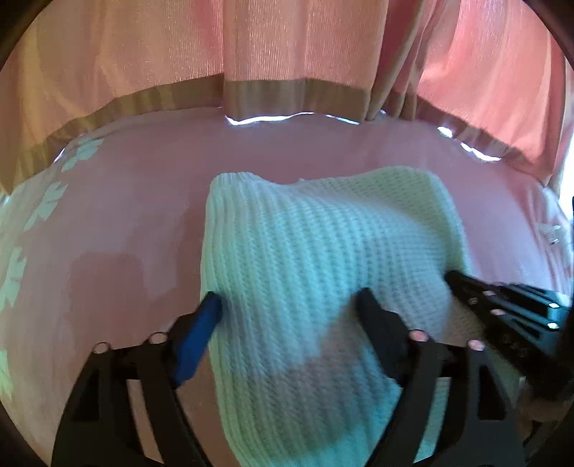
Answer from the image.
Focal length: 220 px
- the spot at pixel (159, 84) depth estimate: 284 mm
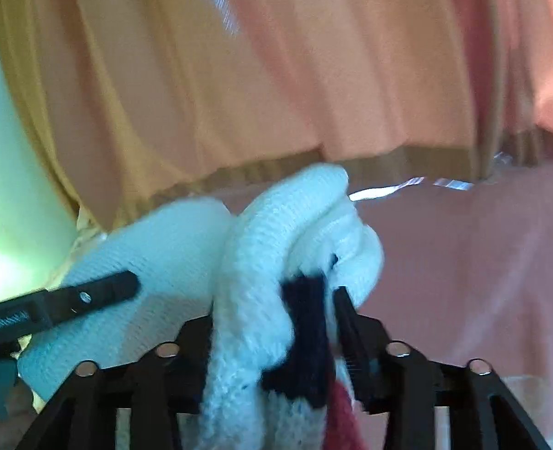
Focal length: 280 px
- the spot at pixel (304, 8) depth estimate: 294 mm
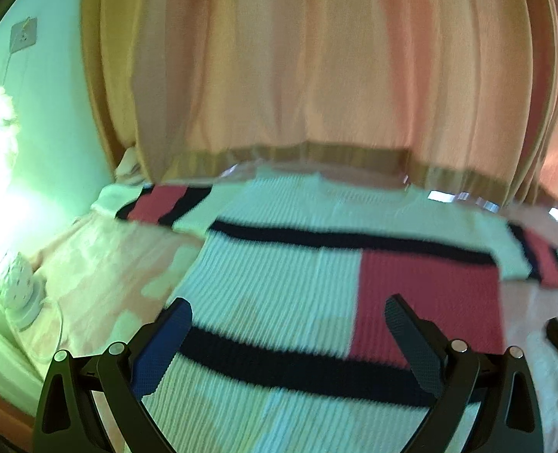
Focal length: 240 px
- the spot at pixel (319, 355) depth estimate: 205 mm
